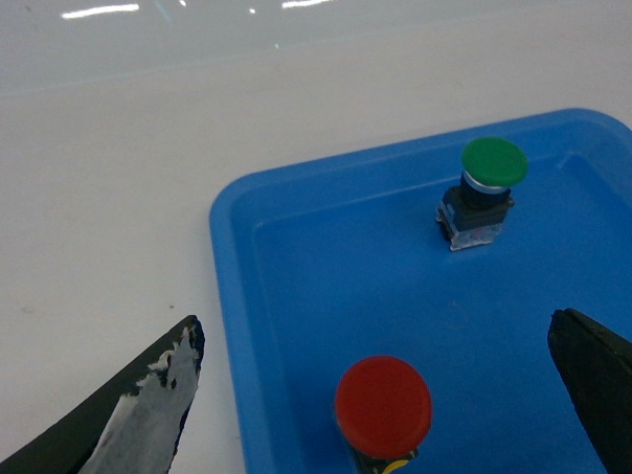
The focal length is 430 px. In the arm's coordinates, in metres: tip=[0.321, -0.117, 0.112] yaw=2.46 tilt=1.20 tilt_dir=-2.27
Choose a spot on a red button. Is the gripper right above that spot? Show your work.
Red button: pixel (383, 407)
Going straight down, the gripper lands at: (365, 418)
Error right in the picture ≈ 0.007 m
Error up in the picture ≈ 0.003 m
Picture right, in the arm's axes = (cos(yaw), sin(yaw)) = (cos(2.46), sin(2.46)) = (-0.777, 0.630)
Picture up, in the arm's axes = (-sin(yaw), cos(yaw)) = (-0.630, -0.777)
Move = error right · picture right + error up · picture up = 0.007 · (-0.777, 0.630) + 0.003 · (-0.630, -0.777) = (-0.007, 0.002) m
Goal = tip + move = (0.321, -0.117) + (-0.007, 0.002) = (0.314, -0.115) m
Length of the move = √((-0.007)² + 0.002²) = 0.007 m
Lined up (within 0.02 m)? 0.007 < 0.02, so yes
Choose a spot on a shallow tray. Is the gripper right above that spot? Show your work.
Shallow tray: pixel (226, 245)
Going straight down, the gripper lands at: (365, 418)
Error right in the picture ≈ -0.077 m
Error up in the picture ≈ 0.111 m
Picture right, in the arm's axes = (cos(yaw), sin(yaw)) = (cos(2.46), sin(2.46)) = (-0.777, 0.630)
Picture up, in the arm's axes = (-sin(yaw), cos(yaw)) = (-0.630, -0.777)
Move = error right · picture right + error up · picture up = -0.077 · (-0.777, 0.630) + 0.111 · (-0.630, -0.777) = (-0.010, -0.135) m
Goal = tip + move = (0.321, -0.117) + (-0.010, -0.135) = (0.311, -0.252) m
Length of the move = √((-0.010)² + (-0.135)²) = 0.135 m
Lined up (within 0.02 m)? 0.135 ≥ 0.02, so no
